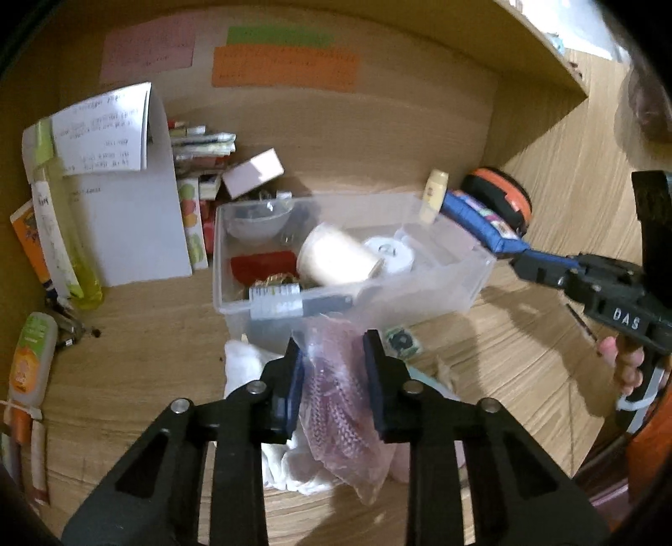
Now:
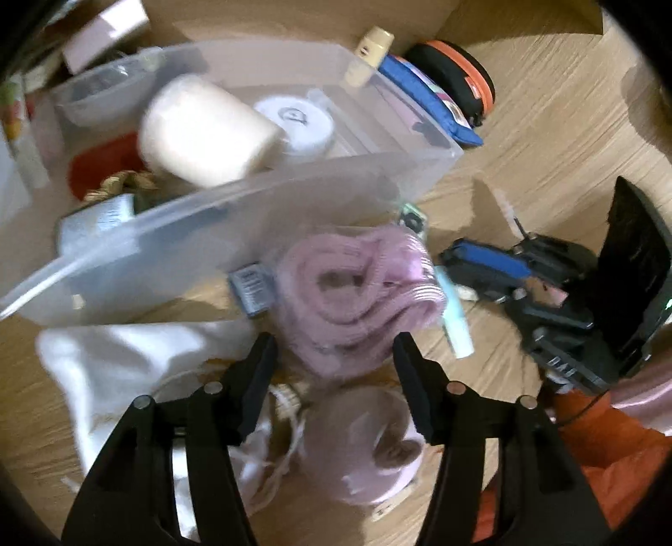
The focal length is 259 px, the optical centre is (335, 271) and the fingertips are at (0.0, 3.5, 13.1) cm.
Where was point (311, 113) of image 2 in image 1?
[398, 247]
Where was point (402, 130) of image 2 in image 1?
[460, 249]
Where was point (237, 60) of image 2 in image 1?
[349, 210]
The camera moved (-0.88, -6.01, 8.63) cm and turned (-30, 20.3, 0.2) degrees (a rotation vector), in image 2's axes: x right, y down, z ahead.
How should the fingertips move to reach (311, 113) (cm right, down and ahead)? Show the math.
Match in image 1: (398, 247)
Lens distortion: too large to triangulate
Estimated depth ≈ 17.5 cm
Right of the camera ≈ -1.9 cm
Down from the camera ≈ -12.5 cm
Offset = (right, down, depth) − fingertips = (-1.9, -12.5, 17.5) − (0.0, 3.5, 13.1) = (-1.9, -16.0, 4.4) cm
Would closing now pinch that exact spot? no
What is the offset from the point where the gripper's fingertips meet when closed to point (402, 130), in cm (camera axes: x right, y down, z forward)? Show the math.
Match in image 1: (460, 249)
Lens distortion: too large to triangulate
Estimated depth ≈ 17.8 cm
Right of the camera ≈ 5.3 cm
Down from the camera ≈ -11.2 cm
Offset = (right, down, depth) − fingertips = (5.3, -11.2, 17.8) − (0.0, 3.5, 13.1) = (5.3, -14.7, 4.7) cm
Would closing now pinch that exact spot? no
